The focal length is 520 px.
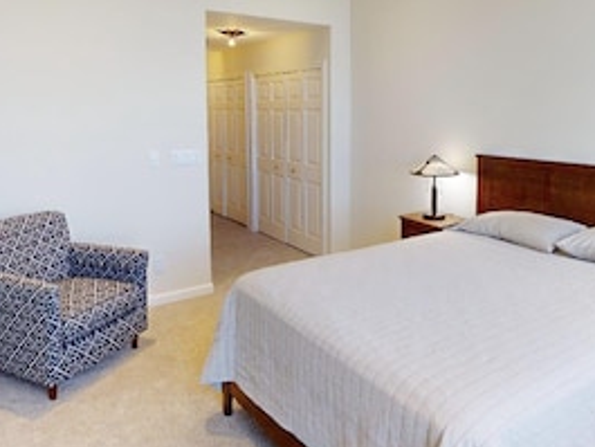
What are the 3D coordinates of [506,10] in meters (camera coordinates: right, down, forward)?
(1.45, -1.49, 3.33)

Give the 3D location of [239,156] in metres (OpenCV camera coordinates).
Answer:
(-0.74, -0.93, 6.71)

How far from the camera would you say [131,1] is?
3.61m

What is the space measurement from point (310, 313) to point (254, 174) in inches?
172

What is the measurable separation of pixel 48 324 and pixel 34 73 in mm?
1683

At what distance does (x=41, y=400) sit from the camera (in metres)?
2.97

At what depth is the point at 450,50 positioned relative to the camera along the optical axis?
3.80 meters

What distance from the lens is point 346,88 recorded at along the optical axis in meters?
4.86

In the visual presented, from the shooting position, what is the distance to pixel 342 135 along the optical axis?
16.3 feet

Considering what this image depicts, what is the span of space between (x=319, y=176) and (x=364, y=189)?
518mm

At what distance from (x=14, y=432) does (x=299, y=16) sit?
3589 millimetres

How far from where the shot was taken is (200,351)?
11.4ft

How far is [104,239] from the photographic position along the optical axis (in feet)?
12.9

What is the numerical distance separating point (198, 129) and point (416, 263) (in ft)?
7.12

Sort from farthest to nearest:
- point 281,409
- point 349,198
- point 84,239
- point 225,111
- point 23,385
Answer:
point 225,111 → point 349,198 → point 84,239 → point 23,385 → point 281,409

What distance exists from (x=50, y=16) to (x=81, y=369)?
2.25m

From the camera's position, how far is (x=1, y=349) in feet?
10.1

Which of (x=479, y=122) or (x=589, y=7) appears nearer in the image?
(x=589, y=7)

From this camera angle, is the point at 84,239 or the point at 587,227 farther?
the point at 84,239

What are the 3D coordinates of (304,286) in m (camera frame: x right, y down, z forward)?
(0.04, 0.26, 2.44)

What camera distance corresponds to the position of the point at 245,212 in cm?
670

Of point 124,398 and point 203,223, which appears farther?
point 203,223

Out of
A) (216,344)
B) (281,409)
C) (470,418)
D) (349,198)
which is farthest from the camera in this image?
(349,198)
